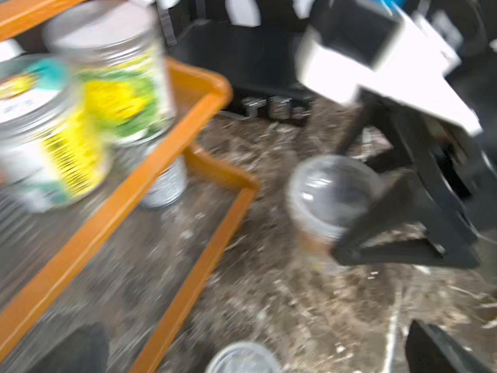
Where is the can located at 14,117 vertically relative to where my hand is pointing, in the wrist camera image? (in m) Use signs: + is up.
0.020

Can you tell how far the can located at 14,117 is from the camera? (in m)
0.202

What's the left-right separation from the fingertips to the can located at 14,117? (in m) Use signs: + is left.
0.156

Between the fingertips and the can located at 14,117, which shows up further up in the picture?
the can located at 14,117

